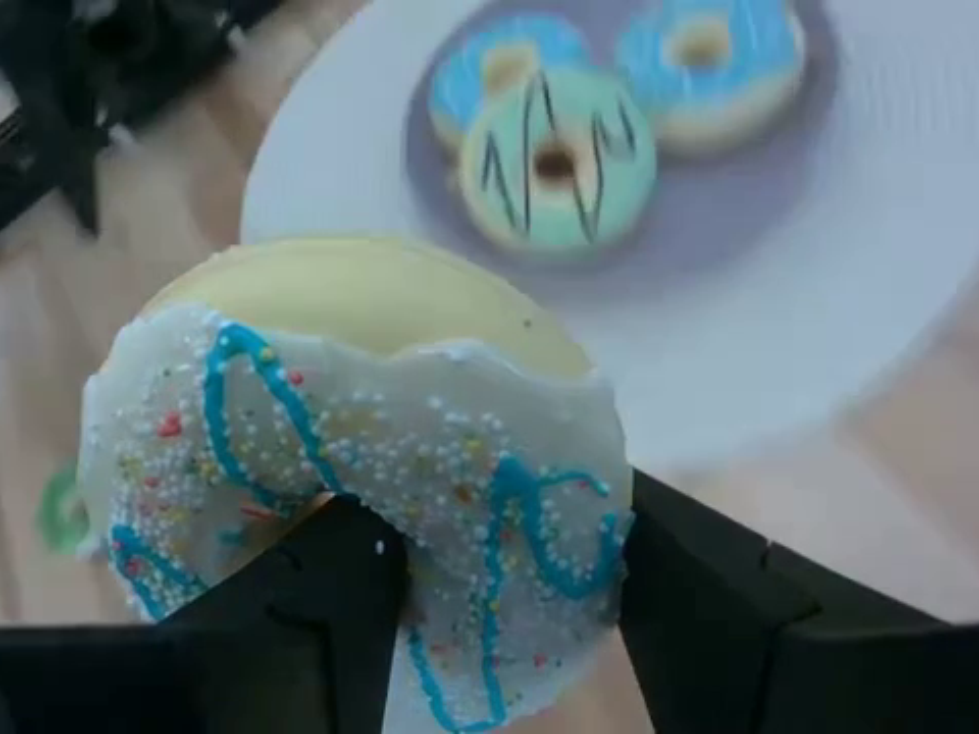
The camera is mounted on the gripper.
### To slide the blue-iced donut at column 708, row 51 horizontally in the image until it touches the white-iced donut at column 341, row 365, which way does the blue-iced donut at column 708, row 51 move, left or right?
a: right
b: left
b

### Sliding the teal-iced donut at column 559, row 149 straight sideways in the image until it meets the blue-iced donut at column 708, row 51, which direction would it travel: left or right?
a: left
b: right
b

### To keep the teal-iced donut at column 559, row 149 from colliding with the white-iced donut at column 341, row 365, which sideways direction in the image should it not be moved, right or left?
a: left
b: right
a

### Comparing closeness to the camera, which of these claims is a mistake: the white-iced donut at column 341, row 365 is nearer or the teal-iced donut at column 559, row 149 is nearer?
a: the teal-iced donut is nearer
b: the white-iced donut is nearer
a

